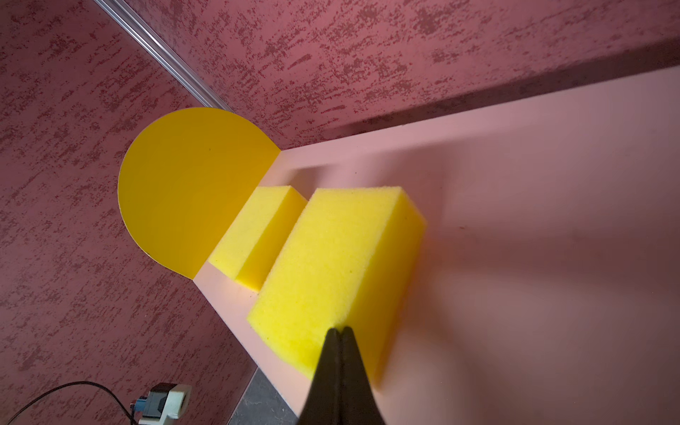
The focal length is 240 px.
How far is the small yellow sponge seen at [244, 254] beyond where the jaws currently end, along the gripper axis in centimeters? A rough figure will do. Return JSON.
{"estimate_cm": 10}
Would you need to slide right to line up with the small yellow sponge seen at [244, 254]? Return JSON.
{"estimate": false}
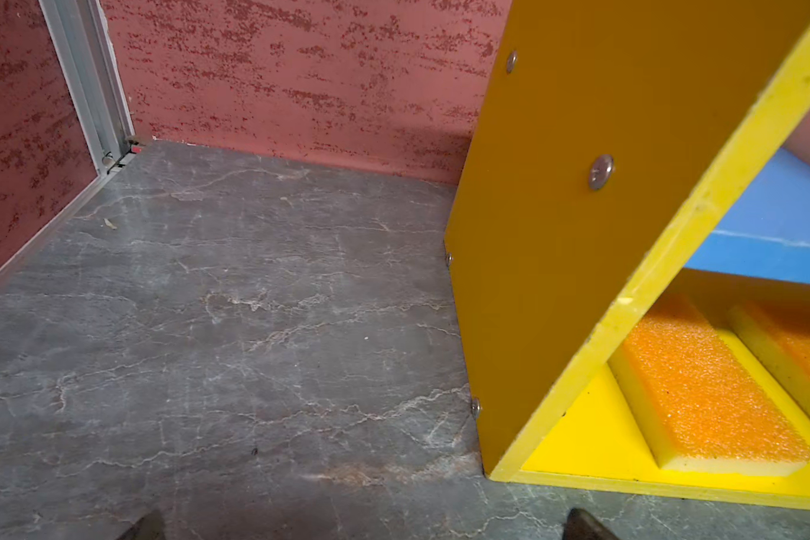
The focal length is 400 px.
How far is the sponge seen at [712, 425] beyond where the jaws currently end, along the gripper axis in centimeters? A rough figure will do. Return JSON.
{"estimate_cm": 9}
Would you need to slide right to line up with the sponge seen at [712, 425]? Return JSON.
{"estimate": true}
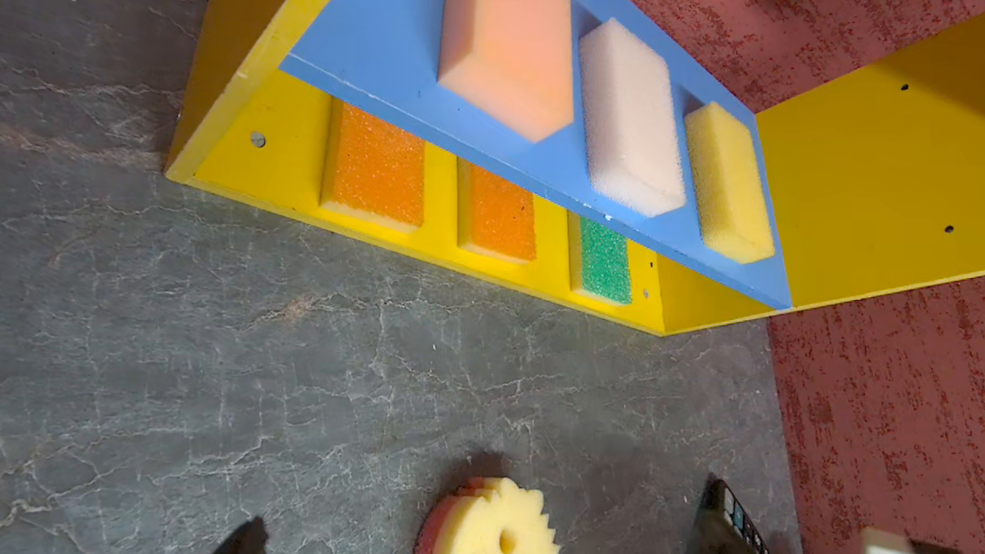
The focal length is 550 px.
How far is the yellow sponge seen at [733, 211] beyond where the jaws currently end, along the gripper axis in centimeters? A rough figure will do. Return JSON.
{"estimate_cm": 32}
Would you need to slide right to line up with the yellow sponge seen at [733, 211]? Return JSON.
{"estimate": true}
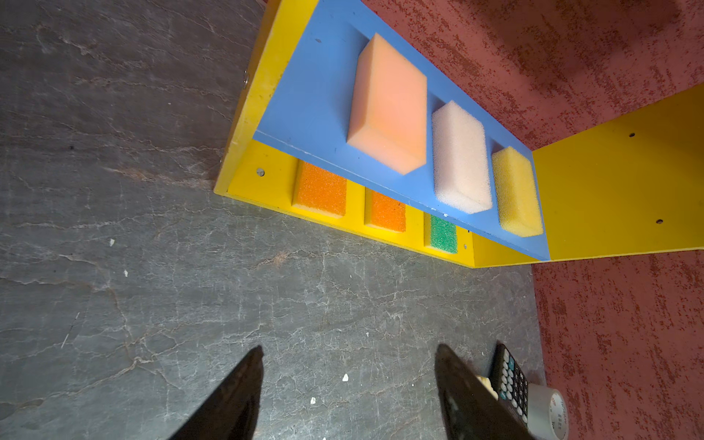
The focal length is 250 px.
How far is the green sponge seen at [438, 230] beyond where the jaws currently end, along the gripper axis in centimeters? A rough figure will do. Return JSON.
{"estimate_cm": 33}
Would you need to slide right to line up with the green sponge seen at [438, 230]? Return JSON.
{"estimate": true}
